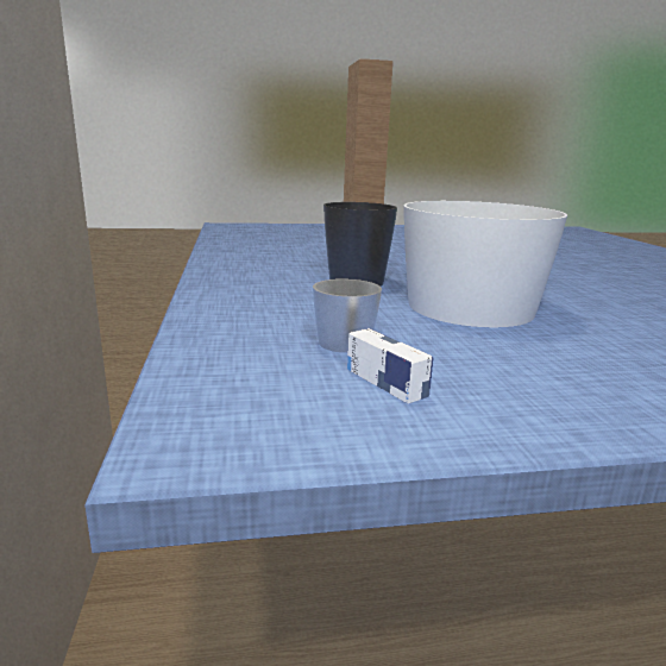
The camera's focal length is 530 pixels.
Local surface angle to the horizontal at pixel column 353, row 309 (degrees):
84
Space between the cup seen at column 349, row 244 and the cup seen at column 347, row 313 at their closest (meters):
0.14
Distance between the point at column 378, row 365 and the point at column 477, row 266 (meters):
0.16
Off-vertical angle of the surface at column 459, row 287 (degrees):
8
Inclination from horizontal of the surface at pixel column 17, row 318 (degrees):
90
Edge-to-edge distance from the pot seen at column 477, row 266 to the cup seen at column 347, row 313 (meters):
0.08
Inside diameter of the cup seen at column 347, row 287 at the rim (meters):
0.05
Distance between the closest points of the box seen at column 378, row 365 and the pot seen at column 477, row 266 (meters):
0.13
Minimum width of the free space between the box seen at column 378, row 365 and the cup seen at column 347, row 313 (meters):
0.02
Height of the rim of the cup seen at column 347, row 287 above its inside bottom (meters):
0.04
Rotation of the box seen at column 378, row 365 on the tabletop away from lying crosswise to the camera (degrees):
54
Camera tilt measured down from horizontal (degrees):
20
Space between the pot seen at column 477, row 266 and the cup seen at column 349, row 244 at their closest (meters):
0.03
